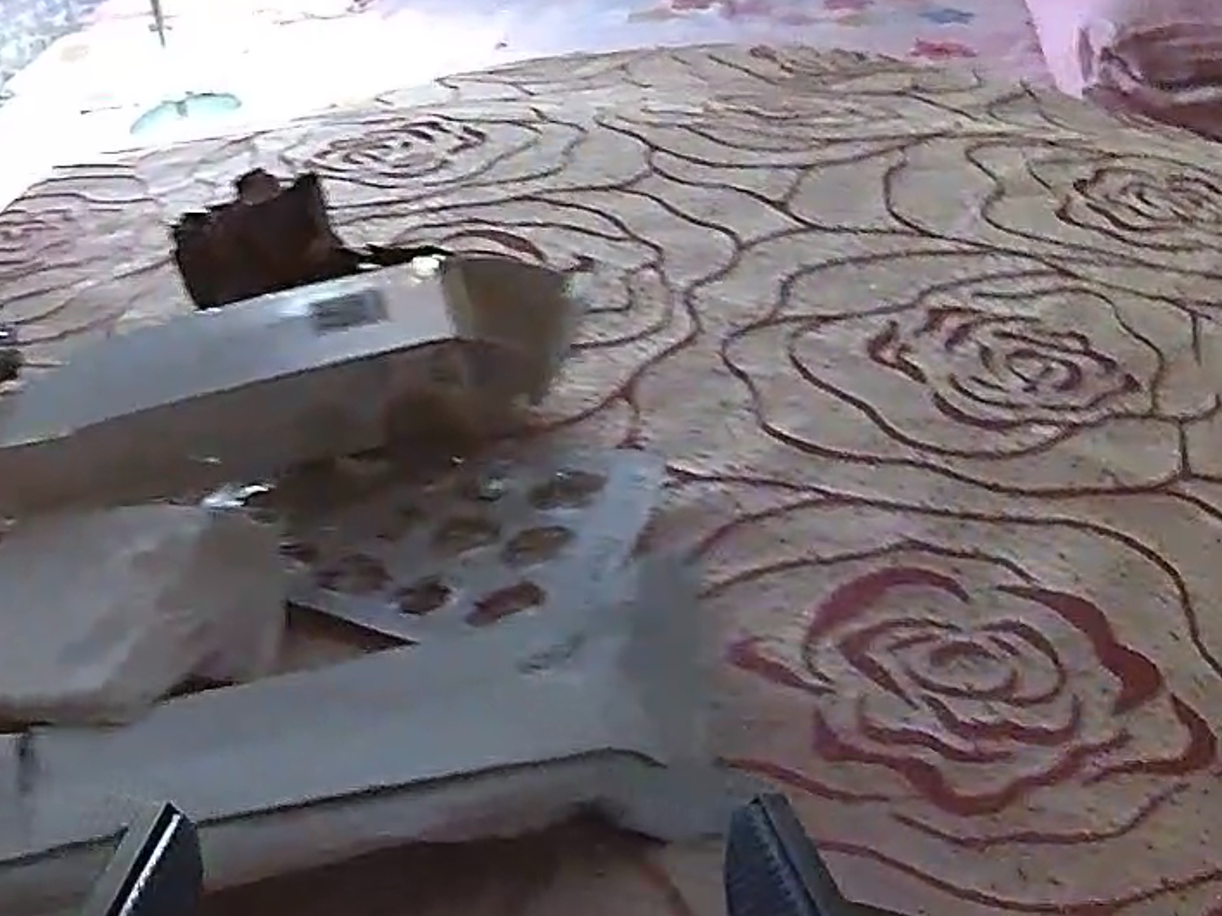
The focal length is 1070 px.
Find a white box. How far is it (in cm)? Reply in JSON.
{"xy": [268, 396], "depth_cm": 19.5}
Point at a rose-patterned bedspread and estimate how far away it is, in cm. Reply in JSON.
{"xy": [1167, 638], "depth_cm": 15.9}
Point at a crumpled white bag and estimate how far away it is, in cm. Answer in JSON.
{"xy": [113, 621], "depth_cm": 17.0}
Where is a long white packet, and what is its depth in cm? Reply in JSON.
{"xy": [268, 776], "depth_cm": 14.7}
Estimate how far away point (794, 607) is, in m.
0.181
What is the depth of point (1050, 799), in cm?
14.4
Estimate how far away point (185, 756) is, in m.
0.152
